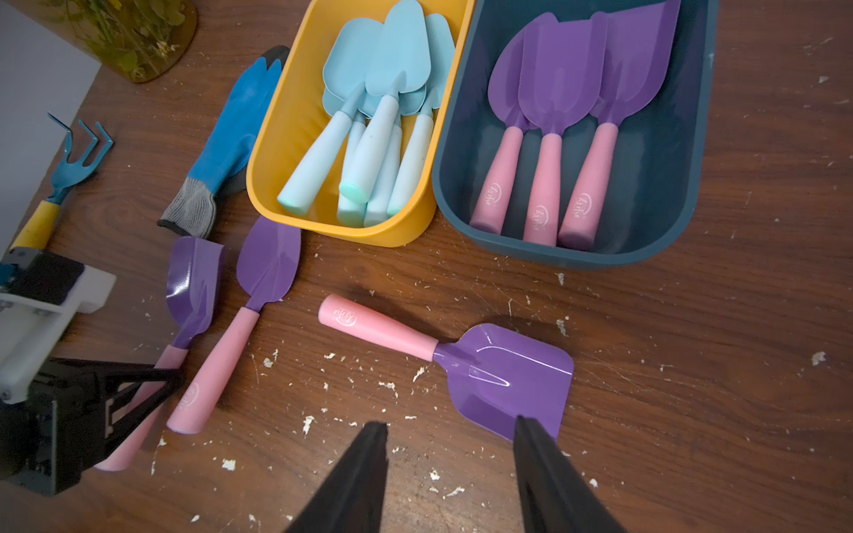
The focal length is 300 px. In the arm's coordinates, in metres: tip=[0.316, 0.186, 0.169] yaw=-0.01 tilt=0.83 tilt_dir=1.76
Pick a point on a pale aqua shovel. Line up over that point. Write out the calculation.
Pale aqua shovel: pixel (398, 71)
Where the gripper would land: (481, 406)
Gap right in the picture ~ -0.067 m
Gap up in the picture ~ 0.279 m
Picture right, in the arm's axes = (cos(yaw), sin(yaw)) = (cos(-0.01), sin(-0.01)) = (1.000, -0.010)
Picture up, in the arm's axes = (-sin(yaw), cos(yaw)) = (0.010, 1.000)
Move = gap right * picture right + gap up * picture up = -0.067 * (1.000, -0.010) + 0.279 * (0.010, 1.000) = (-0.064, 0.280) m
New position = tip + move = (0.316, 0.186) + (-0.064, 0.280) = (0.252, 0.466) m
Length of the move = sqrt((-0.064)**2 + 0.280**2) = 0.287 m
Lined up already (within 0.02 m)? 0.287 >= 0.02, so no
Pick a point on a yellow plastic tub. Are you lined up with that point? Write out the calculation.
Yellow plastic tub: pixel (297, 119)
Where the gripper would land: (481, 406)
Gap right in the picture ~ -0.164 m
Gap up in the picture ~ 0.237 m
Picture right, in the arm's axes = (cos(yaw), sin(yaw)) = (cos(-0.01), sin(-0.01)) = (1.000, -0.010)
Picture up, in the arm's axes = (-sin(yaw), cos(yaw)) = (0.010, 1.000)
Move = gap right * picture right + gap up * picture up = -0.164 * (1.000, -0.010) + 0.237 * (0.010, 1.000) = (-0.162, 0.239) m
New position = tip + move = (0.316, 0.186) + (-0.162, 0.239) = (0.154, 0.425) m
Length of the move = sqrt((-0.162)**2 + 0.239**2) = 0.289 m
Lined up (within 0.02 m)? 0.289 >= 0.02, so no
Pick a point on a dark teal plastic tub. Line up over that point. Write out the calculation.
Dark teal plastic tub: pixel (650, 204)
Where the gripper would land: (481, 406)
Gap right in the picture ~ 0.136 m
Gap up in the picture ~ 0.139 m
Picture right, in the arm's axes = (cos(yaw), sin(yaw)) = (cos(-0.01), sin(-0.01)) = (1.000, -0.010)
Picture up, in the arm's axes = (-sin(yaw), cos(yaw)) = (0.010, 1.000)
Move = gap right * picture right + gap up * picture up = 0.136 * (1.000, -0.010) + 0.139 * (0.010, 1.000) = (0.137, 0.138) m
New position = tip + move = (0.316, 0.186) + (0.137, 0.138) = (0.453, 0.324) m
Length of the move = sqrt(0.137**2 + 0.138**2) = 0.194 m
Lined up already (within 0.02 m)? 0.194 >= 0.02, so no
